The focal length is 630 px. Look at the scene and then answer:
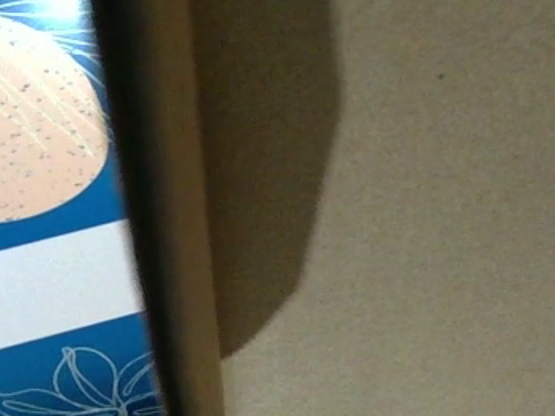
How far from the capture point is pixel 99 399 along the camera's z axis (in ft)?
2.233

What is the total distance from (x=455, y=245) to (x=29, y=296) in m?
0.517

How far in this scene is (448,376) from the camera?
12.4 centimetres

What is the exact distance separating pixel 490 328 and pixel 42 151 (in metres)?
0.407

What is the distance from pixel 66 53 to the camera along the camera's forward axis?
0.417 metres

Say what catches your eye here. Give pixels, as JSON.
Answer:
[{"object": "upright panel", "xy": [163, 180]}]

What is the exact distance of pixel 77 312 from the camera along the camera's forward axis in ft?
1.902

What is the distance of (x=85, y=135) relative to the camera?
0.461m

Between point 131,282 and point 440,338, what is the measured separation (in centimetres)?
49.4

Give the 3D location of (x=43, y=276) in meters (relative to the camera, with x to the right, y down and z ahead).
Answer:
(-0.206, 0.060, 0.536)

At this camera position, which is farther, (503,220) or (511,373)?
(511,373)

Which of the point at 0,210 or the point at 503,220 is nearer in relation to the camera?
the point at 503,220

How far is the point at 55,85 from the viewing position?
42.8 centimetres

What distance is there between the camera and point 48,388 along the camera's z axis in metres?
0.639

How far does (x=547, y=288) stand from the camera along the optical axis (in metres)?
0.114

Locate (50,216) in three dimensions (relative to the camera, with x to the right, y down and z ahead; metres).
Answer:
(-0.185, 0.007, 0.498)

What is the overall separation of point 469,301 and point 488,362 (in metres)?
0.022

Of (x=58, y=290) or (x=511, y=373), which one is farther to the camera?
(x=58, y=290)
